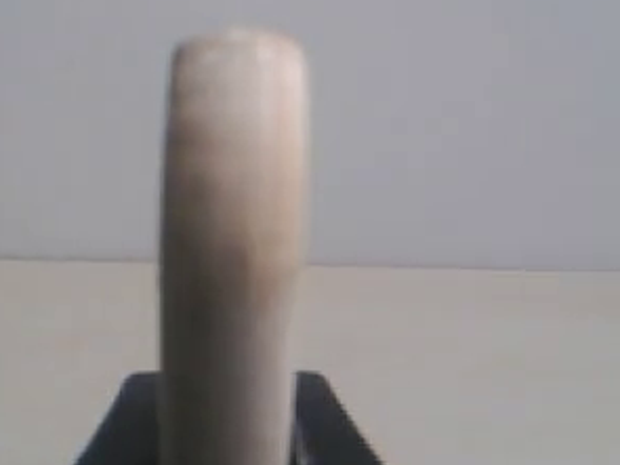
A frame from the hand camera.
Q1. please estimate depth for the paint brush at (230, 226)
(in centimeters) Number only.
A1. 7.2

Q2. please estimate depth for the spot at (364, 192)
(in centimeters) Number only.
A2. 56.3

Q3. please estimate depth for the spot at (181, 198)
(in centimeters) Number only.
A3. 7.3

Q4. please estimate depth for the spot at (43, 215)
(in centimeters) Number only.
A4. 59.1

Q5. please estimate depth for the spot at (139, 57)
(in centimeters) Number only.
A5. 53.9

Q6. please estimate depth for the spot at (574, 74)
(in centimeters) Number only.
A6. 52.1

